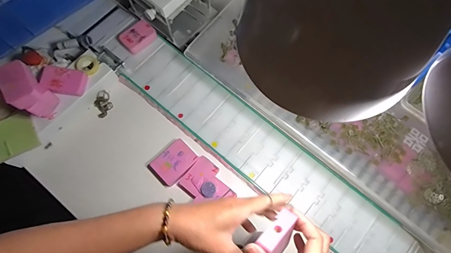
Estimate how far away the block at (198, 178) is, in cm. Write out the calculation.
Opposite edges: (214, 165), (189, 195)
Real size ≈ 7.6 cm
Apparent size = √((214 − 189)² + (195 − 165)²) = 39 px
Focal length ≈ 300 px
Depth = focal length × real size ÷ apparent size = 300 × 7.6 ÷ 39 = 58.5 cm
